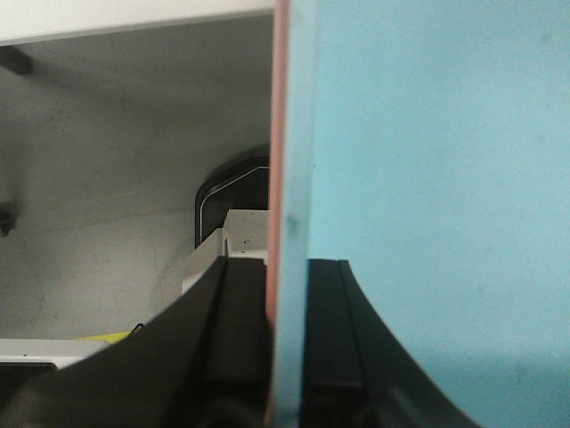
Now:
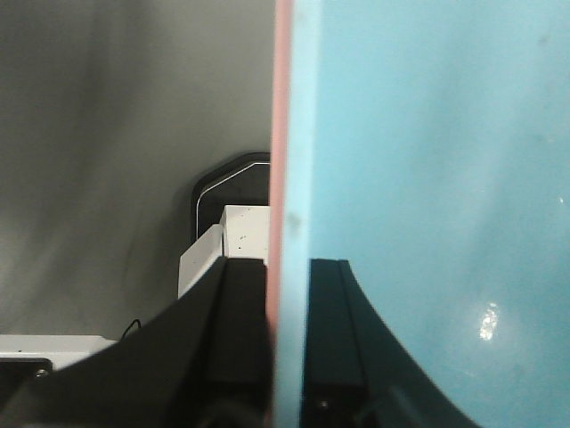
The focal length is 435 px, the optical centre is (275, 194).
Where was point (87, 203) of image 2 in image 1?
[91, 208]
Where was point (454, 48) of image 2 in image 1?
[447, 52]
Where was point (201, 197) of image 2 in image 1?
[205, 201]
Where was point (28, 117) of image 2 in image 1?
[32, 122]
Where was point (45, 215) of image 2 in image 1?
[50, 219]
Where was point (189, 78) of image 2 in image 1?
[192, 82]
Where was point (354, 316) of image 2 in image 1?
on the gripper
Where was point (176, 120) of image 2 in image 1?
[179, 125]
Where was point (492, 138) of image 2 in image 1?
[486, 140]
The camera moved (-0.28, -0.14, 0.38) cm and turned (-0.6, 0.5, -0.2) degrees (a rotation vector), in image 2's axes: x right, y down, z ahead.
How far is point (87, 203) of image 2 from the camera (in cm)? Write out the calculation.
In image 1: (91, 208)
Lens distortion: small
Corrected for the turn = (91, 208) rotated by (0.6, -0.5, 0.2) degrees = (87, 203)
Disparity in x = 87 − 87 = 0 px, too small to triangulate
Depth by eye ≈ 102.2 cm
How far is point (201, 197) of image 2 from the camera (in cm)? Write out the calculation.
In image 1: (205, 201)
Lens distortion: small
Corrected for the turn = (205, 201) rotated by (0.6, -0.5, 0.2) degrees = (201, 196)
Disparity in y = 196 − 197 = -1 px, too small to triangulate
Depth by eye ≈ 106.7 cm
